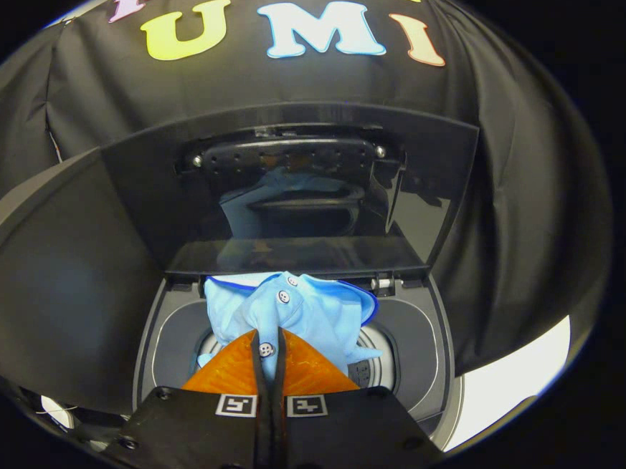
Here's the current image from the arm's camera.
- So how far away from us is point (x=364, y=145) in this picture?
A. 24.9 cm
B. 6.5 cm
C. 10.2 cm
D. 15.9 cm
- D
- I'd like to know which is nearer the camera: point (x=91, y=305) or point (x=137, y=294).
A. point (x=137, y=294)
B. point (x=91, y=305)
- B
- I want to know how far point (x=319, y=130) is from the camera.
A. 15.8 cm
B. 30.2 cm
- A
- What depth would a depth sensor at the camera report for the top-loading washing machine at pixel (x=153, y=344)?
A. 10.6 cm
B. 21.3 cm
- B
